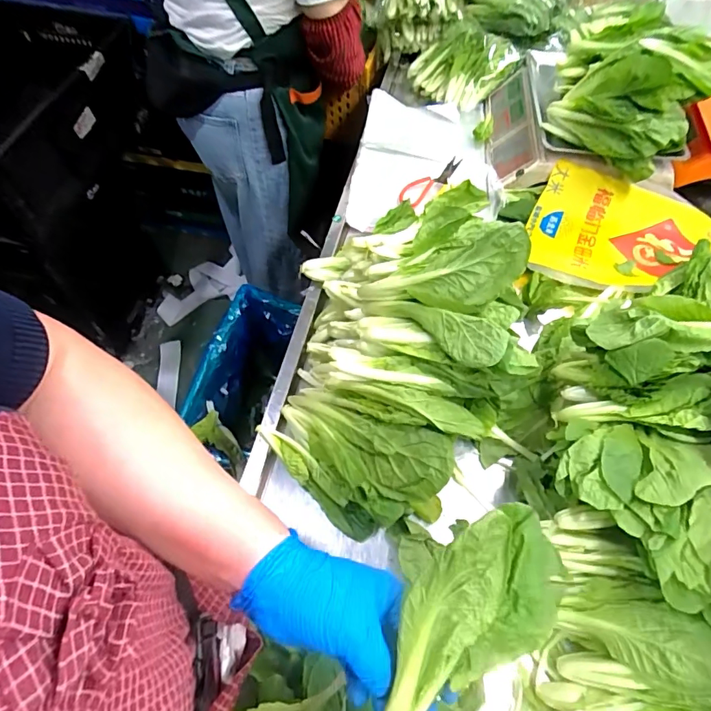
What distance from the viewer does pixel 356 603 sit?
1.060 ft

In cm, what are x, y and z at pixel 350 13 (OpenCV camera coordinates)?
(-0.8, -58.3, 78.2)

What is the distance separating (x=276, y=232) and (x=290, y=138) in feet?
0.79

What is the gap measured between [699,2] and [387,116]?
44.06 inches

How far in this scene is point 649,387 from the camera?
467 millimetres

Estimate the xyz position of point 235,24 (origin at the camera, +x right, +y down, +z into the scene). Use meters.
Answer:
(-0.204, -0.567, 0.799)

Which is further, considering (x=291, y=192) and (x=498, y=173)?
(x=291, y=192)

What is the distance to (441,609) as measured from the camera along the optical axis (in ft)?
1.03

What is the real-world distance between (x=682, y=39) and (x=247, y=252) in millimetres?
1013

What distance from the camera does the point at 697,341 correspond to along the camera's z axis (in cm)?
43.8

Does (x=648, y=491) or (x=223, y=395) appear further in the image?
(x=223, y=395)

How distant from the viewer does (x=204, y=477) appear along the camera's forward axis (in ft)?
1.08

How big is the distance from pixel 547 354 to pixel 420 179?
417 mm

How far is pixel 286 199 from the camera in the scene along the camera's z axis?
1.08 meters

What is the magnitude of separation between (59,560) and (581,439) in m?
0.42

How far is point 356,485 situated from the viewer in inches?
20.26

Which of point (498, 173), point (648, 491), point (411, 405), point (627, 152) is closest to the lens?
point (648, 491)

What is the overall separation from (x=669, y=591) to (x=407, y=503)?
9.70 inches

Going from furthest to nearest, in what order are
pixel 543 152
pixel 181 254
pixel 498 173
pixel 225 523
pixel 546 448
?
pixel 181 254
pixel 498 173
pixel 543 152
pixel 546 448
pixel 225 523

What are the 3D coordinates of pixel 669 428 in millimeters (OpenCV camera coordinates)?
(305, 70, 441)

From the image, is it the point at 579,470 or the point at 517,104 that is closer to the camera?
the point at 579,470

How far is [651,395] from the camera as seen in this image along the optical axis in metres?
0.46

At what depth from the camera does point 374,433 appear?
52.6cm
